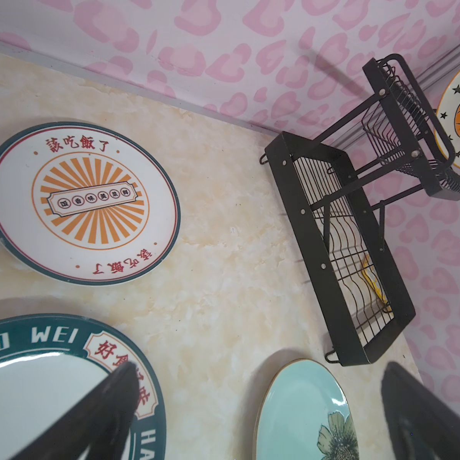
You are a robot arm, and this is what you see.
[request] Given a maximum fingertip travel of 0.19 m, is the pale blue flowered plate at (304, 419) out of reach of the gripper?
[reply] Yes
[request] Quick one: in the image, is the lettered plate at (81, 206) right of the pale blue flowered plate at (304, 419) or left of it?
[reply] Left
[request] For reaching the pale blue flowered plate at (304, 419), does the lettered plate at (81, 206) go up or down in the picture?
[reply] Down
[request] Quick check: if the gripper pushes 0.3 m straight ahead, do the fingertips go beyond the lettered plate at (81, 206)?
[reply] Yes
